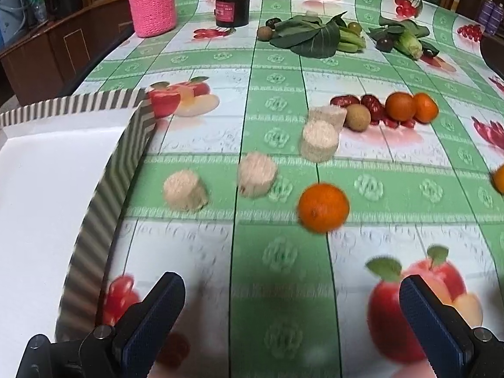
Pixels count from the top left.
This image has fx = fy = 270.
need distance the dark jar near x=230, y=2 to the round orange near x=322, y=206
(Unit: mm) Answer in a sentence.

They're about 384 millimetres apart.

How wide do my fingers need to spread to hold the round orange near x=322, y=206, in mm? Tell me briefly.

Roughly 31 millimetres.

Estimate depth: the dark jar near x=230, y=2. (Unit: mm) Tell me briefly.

Somewhere near 328 millimetres.

